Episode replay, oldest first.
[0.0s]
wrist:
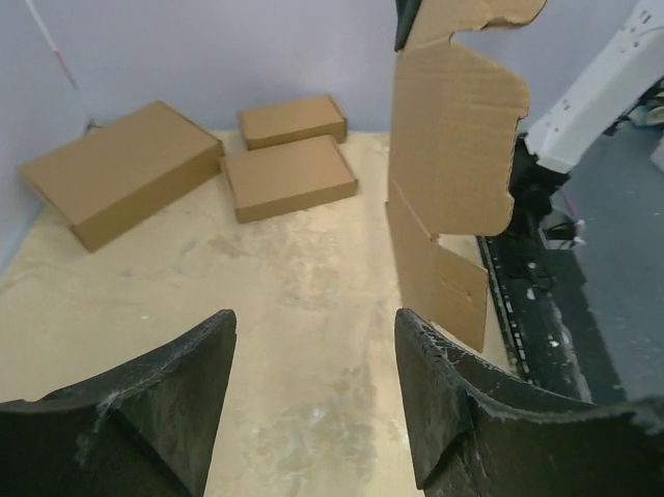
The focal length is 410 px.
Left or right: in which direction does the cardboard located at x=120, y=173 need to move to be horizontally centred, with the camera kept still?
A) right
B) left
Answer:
A
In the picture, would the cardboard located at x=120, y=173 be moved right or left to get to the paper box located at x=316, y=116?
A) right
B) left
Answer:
A
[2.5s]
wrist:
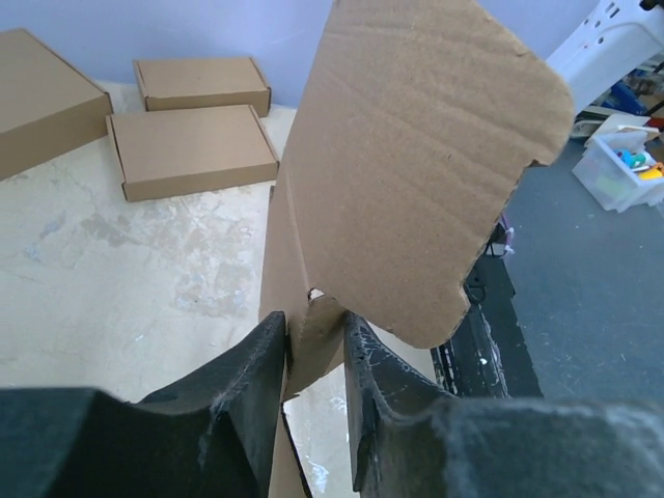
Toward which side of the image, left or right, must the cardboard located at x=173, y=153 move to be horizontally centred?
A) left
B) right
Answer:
B
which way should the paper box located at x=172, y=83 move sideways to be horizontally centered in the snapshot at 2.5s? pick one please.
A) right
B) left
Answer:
A
